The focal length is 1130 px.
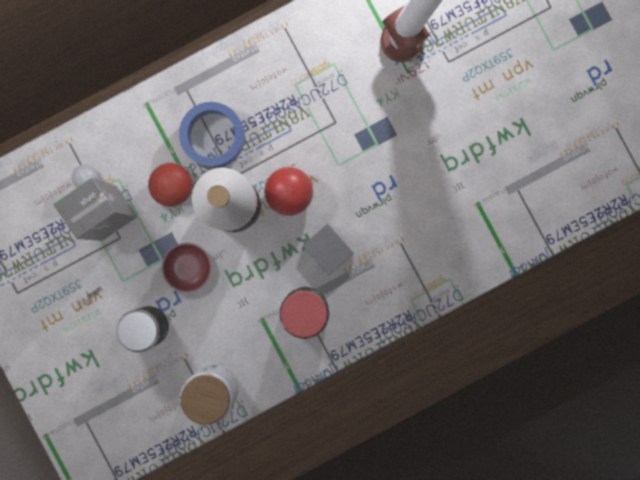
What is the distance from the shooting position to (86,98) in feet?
8.741

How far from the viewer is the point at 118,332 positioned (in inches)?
67.70

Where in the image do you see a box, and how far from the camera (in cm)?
[328, 249], 181.9 cm

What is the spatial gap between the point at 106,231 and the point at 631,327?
1.136m

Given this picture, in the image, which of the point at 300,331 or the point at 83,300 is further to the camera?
the point at 83,300

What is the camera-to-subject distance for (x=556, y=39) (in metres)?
1.848

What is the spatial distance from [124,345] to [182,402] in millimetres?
127

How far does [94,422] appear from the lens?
1.839m

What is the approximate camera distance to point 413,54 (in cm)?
181.4

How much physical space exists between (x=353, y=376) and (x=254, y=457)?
300mm

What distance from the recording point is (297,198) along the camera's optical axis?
1775 mm

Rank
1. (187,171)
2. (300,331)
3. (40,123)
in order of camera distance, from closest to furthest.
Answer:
(300,331) → (187,171) → (40,123)

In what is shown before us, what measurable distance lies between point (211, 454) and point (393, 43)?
1239 millimetres

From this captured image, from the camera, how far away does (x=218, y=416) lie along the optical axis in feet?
5.548

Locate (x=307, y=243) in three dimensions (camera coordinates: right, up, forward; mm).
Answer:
(-20, -6, 1819)

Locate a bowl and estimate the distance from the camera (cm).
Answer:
(186, 267), 183.9 cm

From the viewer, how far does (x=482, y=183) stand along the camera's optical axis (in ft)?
6.052

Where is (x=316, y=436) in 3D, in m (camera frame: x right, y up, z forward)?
(-0.008, -0.461, 2.653)

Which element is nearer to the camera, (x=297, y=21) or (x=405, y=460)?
(x=297, y=21)
